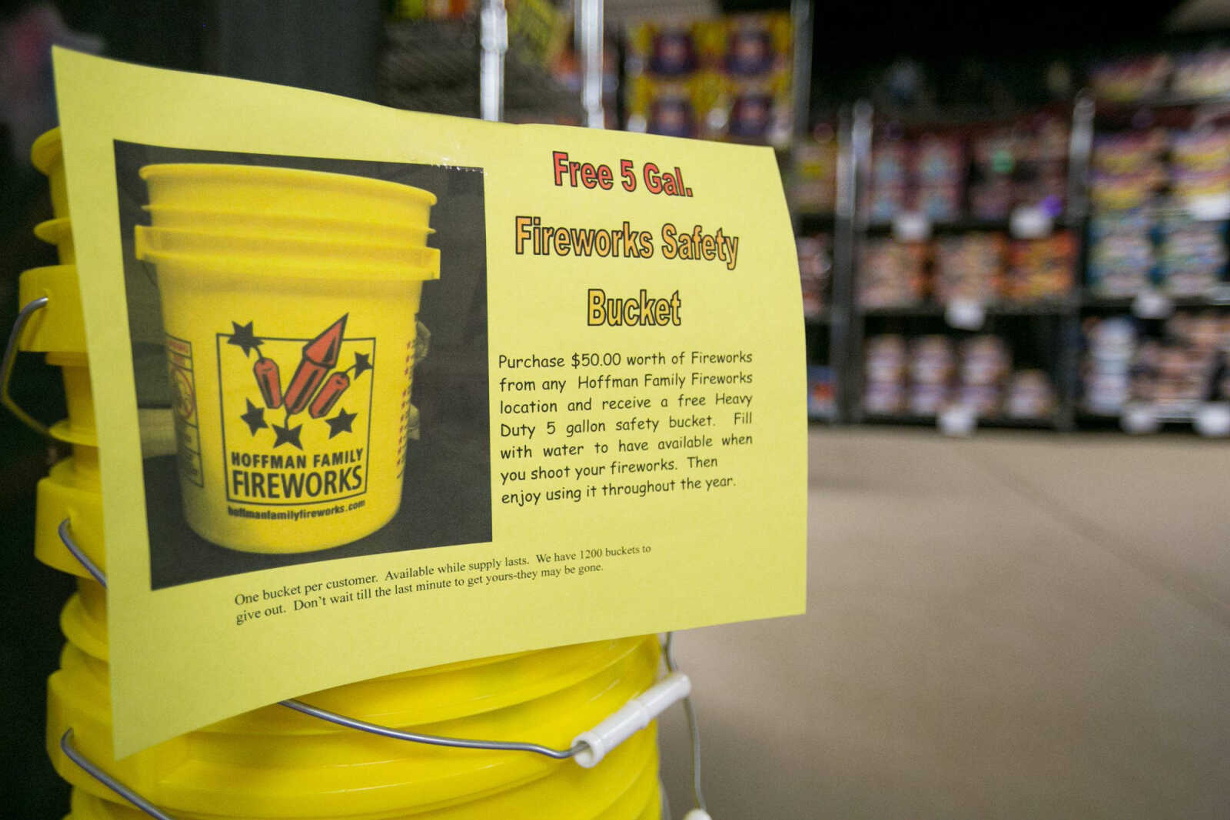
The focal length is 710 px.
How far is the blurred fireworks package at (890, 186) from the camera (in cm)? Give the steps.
Endpoints: (892, 139), (882, 223)
Actual size: about 40.2 cm
Apparent size = sqrt((892 - 882)^2 + (223 - 139)^2) = 85 px
Distance = focal length * actual size / apparent size = 710 * 40.2 / 85 = 335.8 cm
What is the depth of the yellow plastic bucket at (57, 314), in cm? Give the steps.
Endpoints: (52, 266), (52, 353)
Actual size: about 4.3 cm
Apparent size = 353 - 266 = 87 px
Distance = focal length * actual size / apparent size = 710 * 4.3 / 87 = 35.1 cm
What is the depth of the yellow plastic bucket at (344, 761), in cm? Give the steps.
Endpoints: (49, 726), (655, 726)
Actual size: about 30.3 cm
Apparent size = 655 - 49 = 606 px
Distance = focal length * actual size / apparent size = 710 * 30.3 / 606 = 35.5 cm
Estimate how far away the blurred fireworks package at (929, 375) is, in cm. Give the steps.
Endpoints: (931, 334), (931, 416)
Actual size: about 39.6 cm
Apparent size = 416 - 334 = 82 px
Distance = focal length * actual size / apparent size = 710 * 39.6 / 82 = 342.9 cm
